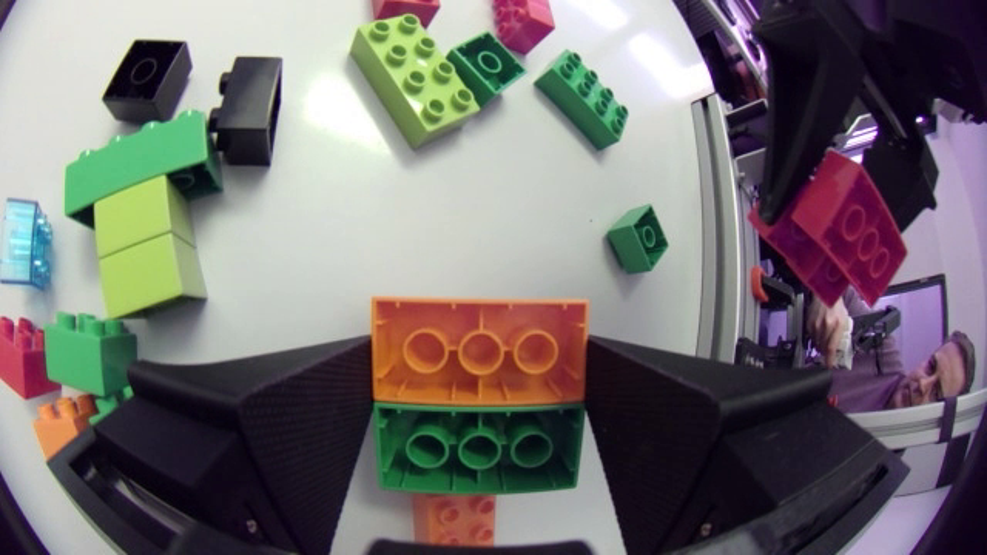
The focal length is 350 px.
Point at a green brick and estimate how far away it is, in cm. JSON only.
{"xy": [423, 93], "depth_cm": 13.7}
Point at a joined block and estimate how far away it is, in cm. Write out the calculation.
Location: (464, 352)
Endpoints: (478, 405), (480, 301)
Size in pixels = sqrt((480 - 478)^2 + (405 - 301)^2) = 104 px
True size: about 3.3 cm
Depth = focal length * true size / size in pixels = 350 * 3.3 / 104 = 11.1 cm
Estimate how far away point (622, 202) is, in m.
0.220
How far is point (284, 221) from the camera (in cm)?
12.1
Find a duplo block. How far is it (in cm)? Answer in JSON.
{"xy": [488, 68], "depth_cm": 16.3}
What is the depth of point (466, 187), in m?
0.162
